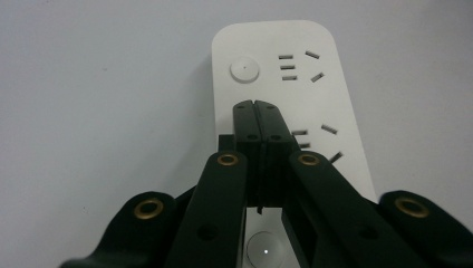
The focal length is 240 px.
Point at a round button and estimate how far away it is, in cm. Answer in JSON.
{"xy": [243, 67], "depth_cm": 12.5}
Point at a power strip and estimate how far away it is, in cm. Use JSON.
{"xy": [277, 66], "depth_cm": 12.8}
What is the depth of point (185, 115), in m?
0.150
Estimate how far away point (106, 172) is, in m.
0.137
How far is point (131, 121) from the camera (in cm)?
14.8
